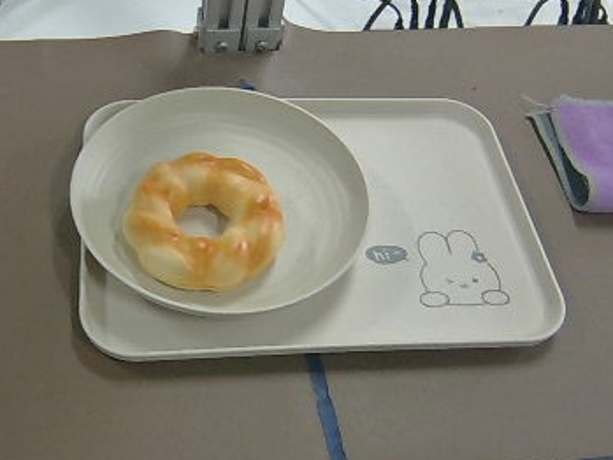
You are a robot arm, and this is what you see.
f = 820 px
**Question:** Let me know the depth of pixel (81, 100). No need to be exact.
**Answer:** about 61 cm

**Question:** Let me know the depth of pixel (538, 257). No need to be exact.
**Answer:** about 58 cm

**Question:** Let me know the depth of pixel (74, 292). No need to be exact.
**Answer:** about 50 cm

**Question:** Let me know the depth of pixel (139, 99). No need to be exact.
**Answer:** about 62 cm

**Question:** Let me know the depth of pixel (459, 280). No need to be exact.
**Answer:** about 56 cm

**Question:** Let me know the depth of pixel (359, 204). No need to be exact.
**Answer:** about 56 cm

